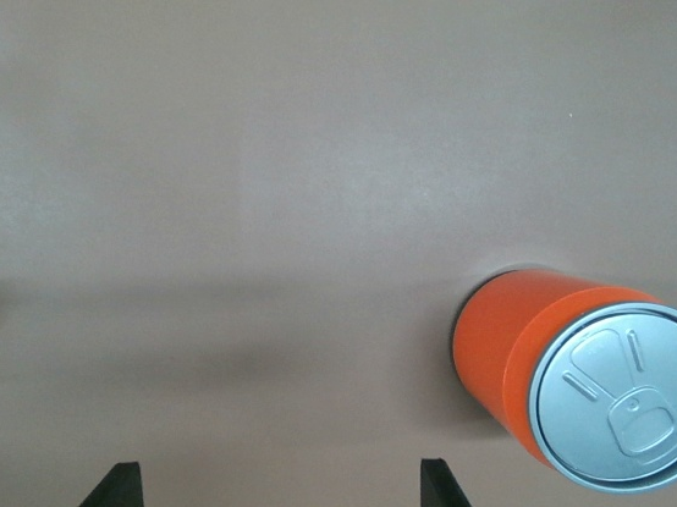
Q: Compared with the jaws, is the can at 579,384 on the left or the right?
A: The can at 579,384? right.
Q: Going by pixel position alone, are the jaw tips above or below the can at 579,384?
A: The jaw tips appear below the can at 579,384 in the shot.
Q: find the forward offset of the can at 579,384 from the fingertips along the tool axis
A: 214 millimetres along the approach axis.
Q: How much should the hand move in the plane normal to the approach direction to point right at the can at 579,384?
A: It's 230 millimetres to the right and 38 millimetres down.
